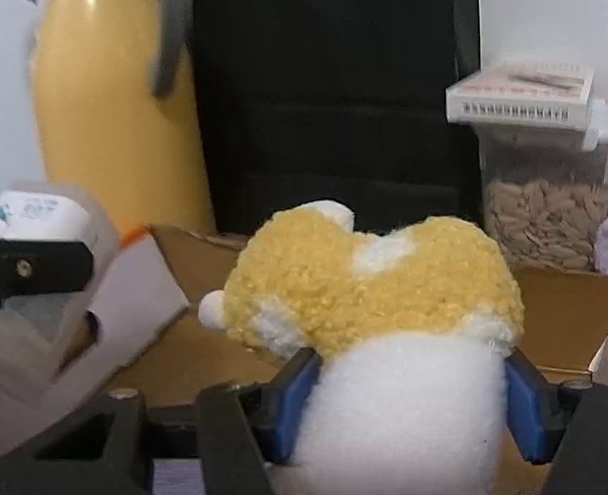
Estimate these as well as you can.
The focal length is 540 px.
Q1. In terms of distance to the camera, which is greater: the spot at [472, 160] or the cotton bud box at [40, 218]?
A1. The spot at [472, 160]

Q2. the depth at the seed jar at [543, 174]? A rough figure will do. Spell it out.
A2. Thirty-six centimetres

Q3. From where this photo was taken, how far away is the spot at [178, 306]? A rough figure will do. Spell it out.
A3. Thirty-nine centimetres

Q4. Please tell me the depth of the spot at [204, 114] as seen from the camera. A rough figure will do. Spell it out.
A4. Fifty-one centimetres

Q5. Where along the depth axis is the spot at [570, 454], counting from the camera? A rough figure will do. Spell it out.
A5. Seven centimetres

